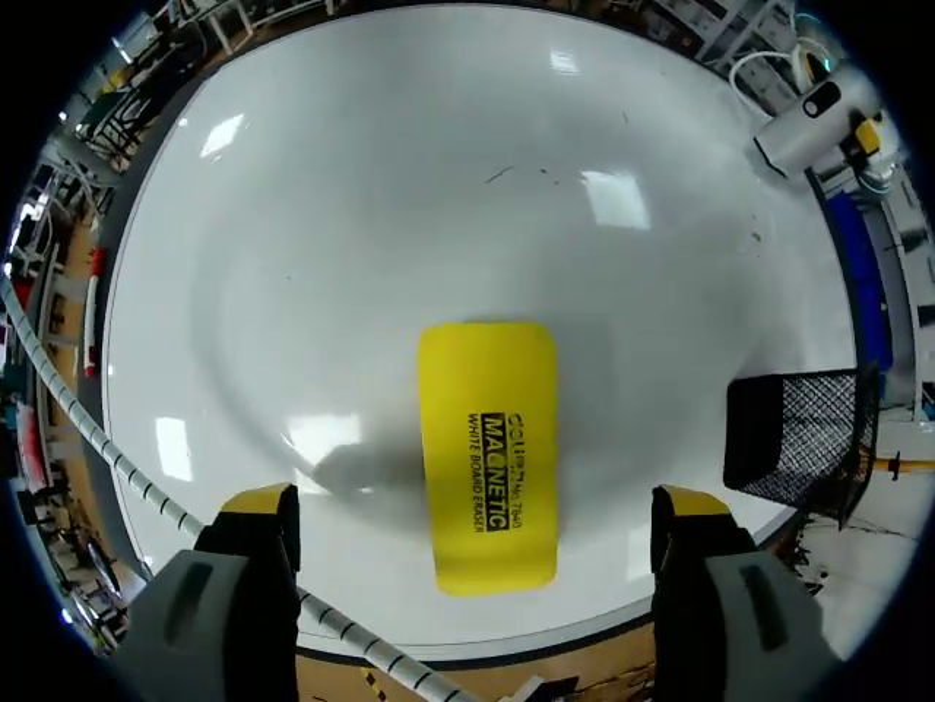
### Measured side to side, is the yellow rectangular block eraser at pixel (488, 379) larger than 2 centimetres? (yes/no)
yes

